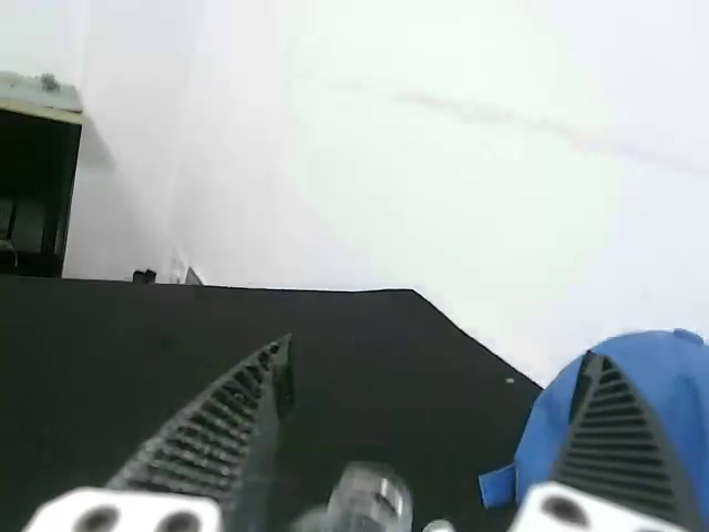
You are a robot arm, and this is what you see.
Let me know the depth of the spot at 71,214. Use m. 1.599
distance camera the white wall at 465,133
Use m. 0.582
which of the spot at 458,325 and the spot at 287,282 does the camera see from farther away spot at 287,282
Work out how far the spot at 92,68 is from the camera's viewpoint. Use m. 1.474
